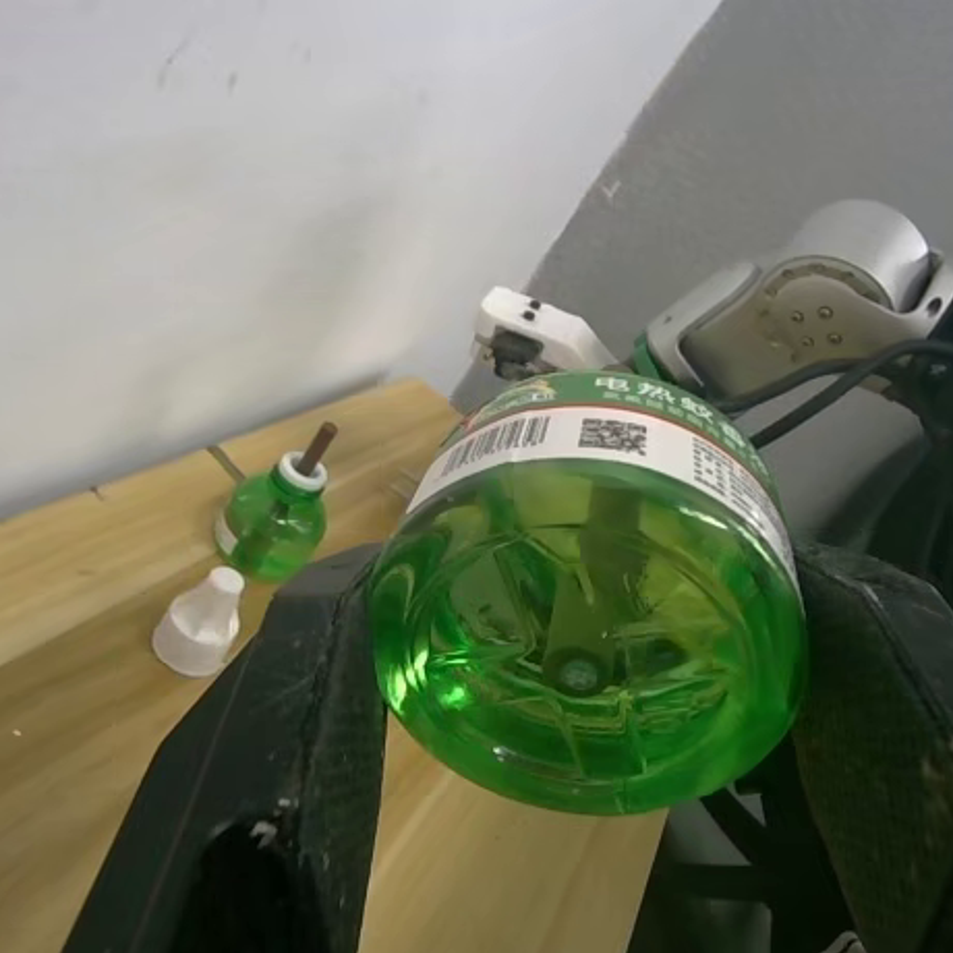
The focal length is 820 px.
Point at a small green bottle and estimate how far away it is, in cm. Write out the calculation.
Position in the image: (272, 523)
Opposite edges: (252, 476), (323, 523)
Span in the image = √((323 − 252)² + (523 − 476)²) = 85 px
Actual span ≈ 3.8 cm
Distance = focal length × actual span / span in the image = 820 × 3.8 / 85 = 36.7 cm
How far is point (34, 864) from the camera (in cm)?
23.2
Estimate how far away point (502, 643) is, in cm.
9.0
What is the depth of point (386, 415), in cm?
53.1
